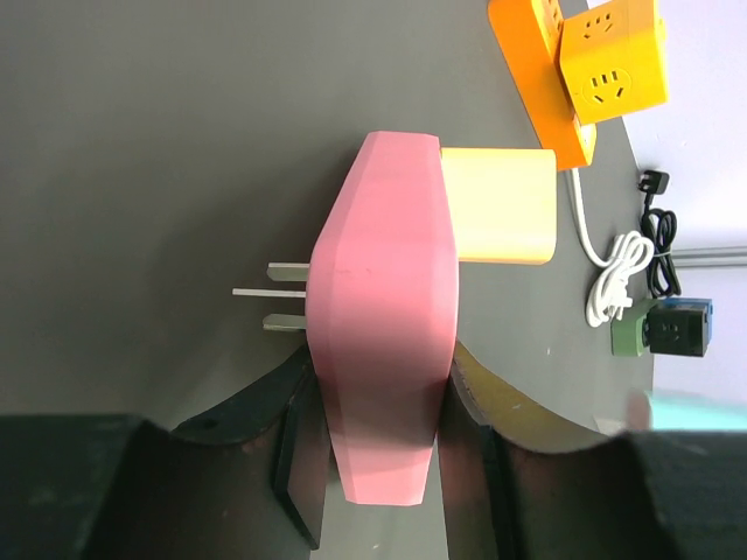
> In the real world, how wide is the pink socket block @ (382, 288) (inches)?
Probably around 1.2 inches.
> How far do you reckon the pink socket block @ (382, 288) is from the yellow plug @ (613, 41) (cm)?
Close to 29.5 centimeters.
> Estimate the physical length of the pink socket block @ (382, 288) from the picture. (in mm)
137 millimeters.
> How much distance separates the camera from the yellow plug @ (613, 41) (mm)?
The yellow plug @ (613, 41) sits about 292 millimeters away.
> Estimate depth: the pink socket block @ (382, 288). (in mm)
About 93 millimeters from the camera.
